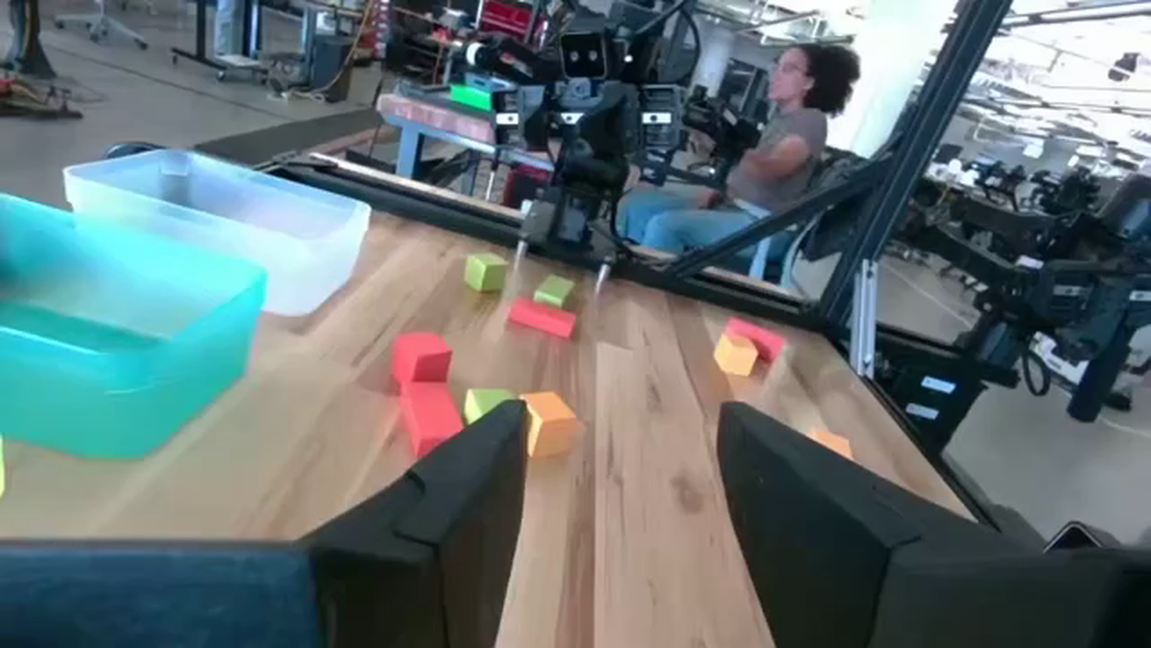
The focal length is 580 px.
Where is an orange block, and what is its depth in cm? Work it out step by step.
Pixel: (553, 431)
Endpoints: (547, 392), (556, 453)
Apparent size = √((556 - 547)² + (453 - 392)²) = 62 px
Actual size ≈ 4.0 cm
Distance from the camera = focal length × actual size / apparent size = 580 × 4.0 / 62 = 37.4 cm
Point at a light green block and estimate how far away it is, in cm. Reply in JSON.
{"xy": [553, 290], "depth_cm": 61.0}
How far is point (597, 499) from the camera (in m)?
0.351
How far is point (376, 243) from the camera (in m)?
0.623
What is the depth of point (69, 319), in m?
0.361
